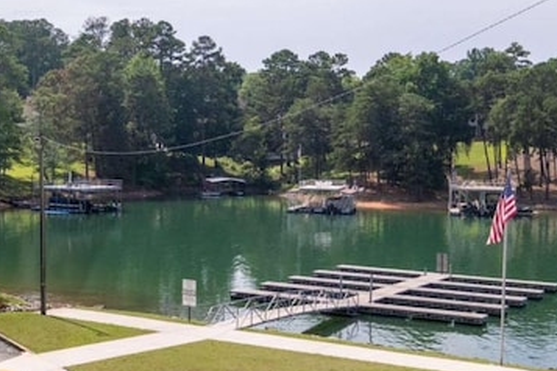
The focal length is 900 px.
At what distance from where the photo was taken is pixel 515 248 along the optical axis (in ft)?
250

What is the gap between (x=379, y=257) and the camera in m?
70.3

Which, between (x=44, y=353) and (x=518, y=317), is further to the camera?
(x=518, y=317)

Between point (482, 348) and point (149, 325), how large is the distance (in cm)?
1519

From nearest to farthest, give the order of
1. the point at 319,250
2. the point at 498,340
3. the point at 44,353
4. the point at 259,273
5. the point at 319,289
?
the point at 44,353
the point at 498,340
the point at 319,289
the point at 259,273
the point at 319,250

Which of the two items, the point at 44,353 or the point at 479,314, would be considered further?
the point at 479,314

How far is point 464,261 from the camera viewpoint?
6959cm

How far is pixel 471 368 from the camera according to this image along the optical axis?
30269 millimetres

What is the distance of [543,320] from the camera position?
47.4 metres

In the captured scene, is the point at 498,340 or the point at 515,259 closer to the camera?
the point at 498,340

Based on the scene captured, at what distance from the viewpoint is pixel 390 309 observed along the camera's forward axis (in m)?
48.2

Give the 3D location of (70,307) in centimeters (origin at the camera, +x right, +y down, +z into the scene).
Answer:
(-953, 562, 4109)

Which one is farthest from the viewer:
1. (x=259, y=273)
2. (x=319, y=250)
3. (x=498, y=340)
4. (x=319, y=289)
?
(x=319, y=250)

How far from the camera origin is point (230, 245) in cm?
7762

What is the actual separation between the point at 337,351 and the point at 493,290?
23.8 metres

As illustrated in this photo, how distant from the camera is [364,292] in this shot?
52.4 meters

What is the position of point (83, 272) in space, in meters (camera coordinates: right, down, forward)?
(-13.40, 5.95, 61.44)

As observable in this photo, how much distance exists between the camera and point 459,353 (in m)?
39.7

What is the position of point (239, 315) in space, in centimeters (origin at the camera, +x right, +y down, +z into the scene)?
(-188, 623, 4330)

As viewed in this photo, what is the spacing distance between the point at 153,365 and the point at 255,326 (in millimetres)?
13802

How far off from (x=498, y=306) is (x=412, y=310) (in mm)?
4991

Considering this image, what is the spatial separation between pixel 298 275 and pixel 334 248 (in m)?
15.2

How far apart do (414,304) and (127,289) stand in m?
17.2
